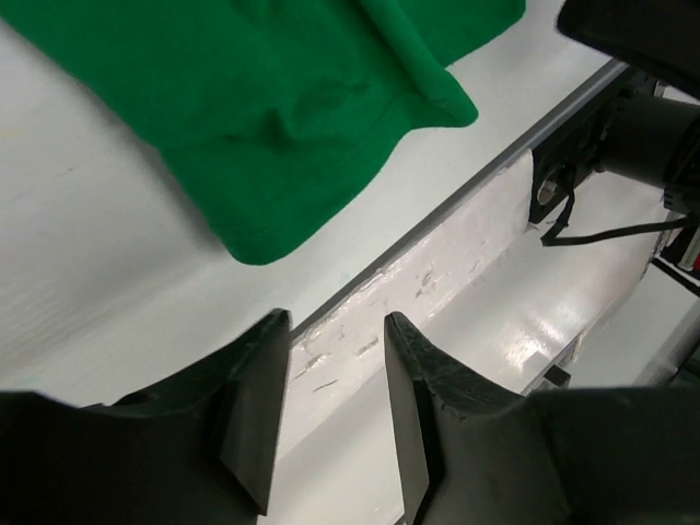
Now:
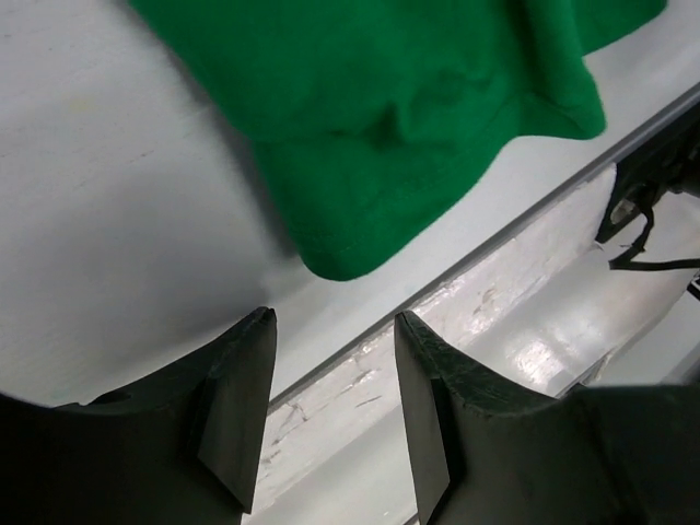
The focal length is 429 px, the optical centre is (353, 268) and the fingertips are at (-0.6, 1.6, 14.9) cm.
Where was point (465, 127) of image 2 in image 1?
[352, 125]
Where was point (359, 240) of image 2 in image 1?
[270, 227]
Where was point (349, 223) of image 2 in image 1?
[260, 214]
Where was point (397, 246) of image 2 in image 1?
[310, 231]
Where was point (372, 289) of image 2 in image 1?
[309, 277]
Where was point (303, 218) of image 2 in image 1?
[217, 212]
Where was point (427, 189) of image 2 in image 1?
[330, 181]
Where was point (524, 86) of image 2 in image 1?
[404, 88]
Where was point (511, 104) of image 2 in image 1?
[395, 103]
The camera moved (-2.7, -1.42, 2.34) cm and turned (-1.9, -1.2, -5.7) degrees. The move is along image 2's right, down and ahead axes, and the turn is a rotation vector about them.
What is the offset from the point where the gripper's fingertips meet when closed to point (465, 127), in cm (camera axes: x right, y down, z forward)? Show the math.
In image 1: (352, 125)
Lens distortion: small
With the camera's turn undone = (352, 125) rotated by (1.9, 1.2, 5.7) degrees = (376, 110)
Parallax in x = 376 − 465 = -89 px
Pixels from centre = 376 − 353 = 23 px
Depth = (focal length × move right − pixels from centre × move ahead) ÷ parallax = (429 × (-2.7) − 23 × 2.34) ÷ (-89) = (-1158.3 − 53.82) ÷ (-89) = -1212.12 ÷ (-89) = 13.6 cm
Right of the camera = (x − centre x) × depth ÷ focal length = (465 − 353) × 13.6 ÷ 429 = 3.6 cm
Down from the camera = (y − centre y) × depth ÷ focal length = (127 − 268) × 13.6 ÷ 429 = -4.5 cm
From the fingertips = (right, down, depth) − fingertips = (3.6, -4.5, 13.6) − (-0.6, 1.6, 14.9) = (4.2, -6.1, -1.3) cm
Would the fingertips close on that exact spot? no
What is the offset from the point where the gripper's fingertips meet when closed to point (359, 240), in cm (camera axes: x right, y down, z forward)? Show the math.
In image 1: (270, 227)
Lens distortion: small
With the camera's turn undone = (270, 227) rotated by (1.9, 1.2, 5.7) degrees = (284, 205)
Parallax in x = 284 − 359 = -75 px
Pixels from centre = 284 − 353 = -69 px
Depth = (focal length × move right − pixels from centre × move ahead) ÷ parallax = (429 × (-2.7) − (-69) × 2.34) ÷ (-75) = (-1158.3 − (-161.46)) ÷ (-75) = -996.84 ÷ (-75) = 13.3 cm
Right of the camera = (x − centre x) × depth ÷ focal length = (359 − 353) × 13.3 ÷ 429 = 0.2 cm
Down from the camera = (y − centre y) × depth ÷ focal length = (240 − 268) × 13.3 ÷ 429 = -0.9 cm
From the fingertips = (right, down, depth) − fingertips = (0.2, -0.9, 13.3) − (-0.6, 1.6, 14.9) = (0.8, -2.5, -1.6) cm
Would the fingertips close on that exact spot? no
